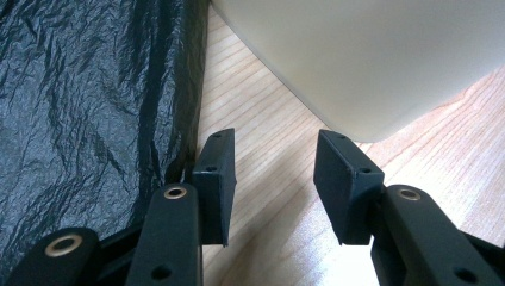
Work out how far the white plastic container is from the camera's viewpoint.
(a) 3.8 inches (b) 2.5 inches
a
